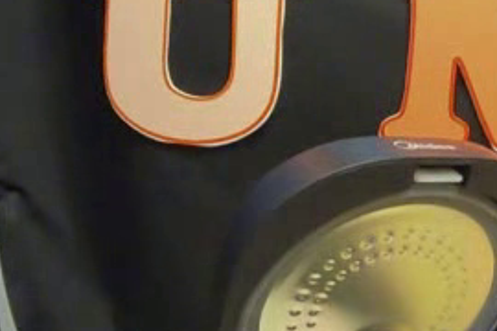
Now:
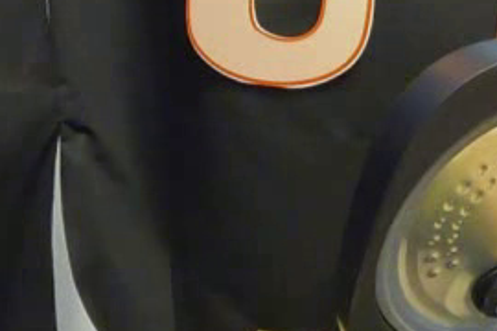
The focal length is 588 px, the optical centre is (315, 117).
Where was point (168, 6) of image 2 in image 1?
[88, 66]
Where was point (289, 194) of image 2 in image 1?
[212, 245]
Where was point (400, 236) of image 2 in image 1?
[255, 323]
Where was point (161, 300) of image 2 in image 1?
out of view
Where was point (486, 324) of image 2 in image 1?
out of view
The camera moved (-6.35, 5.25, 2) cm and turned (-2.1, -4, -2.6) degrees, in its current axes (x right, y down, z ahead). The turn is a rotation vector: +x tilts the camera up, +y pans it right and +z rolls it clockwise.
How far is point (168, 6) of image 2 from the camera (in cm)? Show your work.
In image 1: (88, 66)
Lens distortion: too large to triangulate
Estimated depth ~ 86.8 cm
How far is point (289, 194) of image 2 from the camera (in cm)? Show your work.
In image 1: (212, 245)
Lens distortion: too large to triangulate
Estimated depth ~ 83.2 cm
